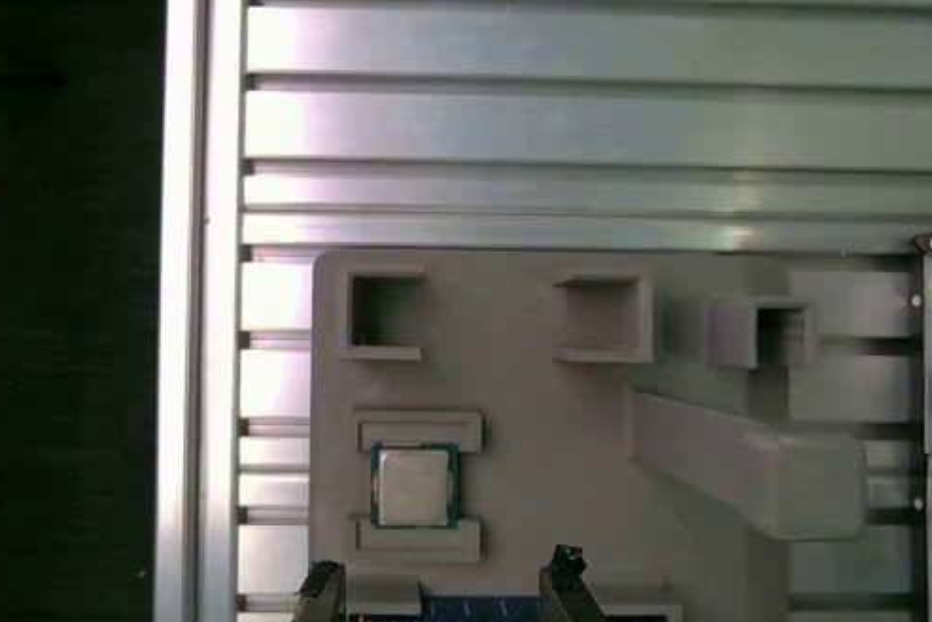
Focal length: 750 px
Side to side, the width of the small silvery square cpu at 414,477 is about 0.036 m.
